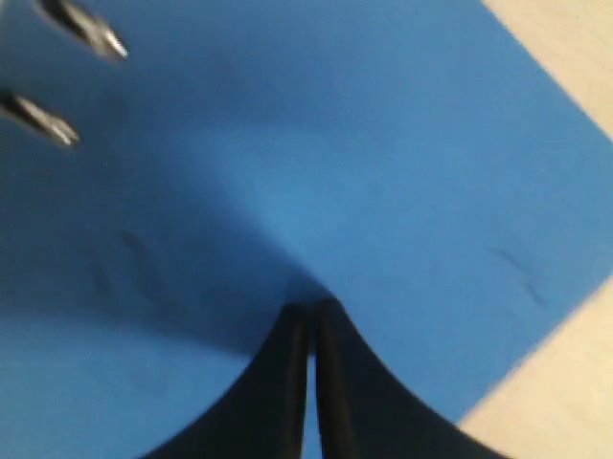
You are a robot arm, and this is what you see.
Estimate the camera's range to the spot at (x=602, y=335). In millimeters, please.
around 135 mm

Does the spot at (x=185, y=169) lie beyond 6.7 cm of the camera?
yes

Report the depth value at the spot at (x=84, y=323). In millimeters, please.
around 126 mm

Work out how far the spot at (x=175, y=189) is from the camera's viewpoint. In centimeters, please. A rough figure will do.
around 12 cm

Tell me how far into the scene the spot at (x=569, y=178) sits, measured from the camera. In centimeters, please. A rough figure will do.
around 13 cm

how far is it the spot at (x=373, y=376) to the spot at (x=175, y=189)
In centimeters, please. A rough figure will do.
around 7 cm

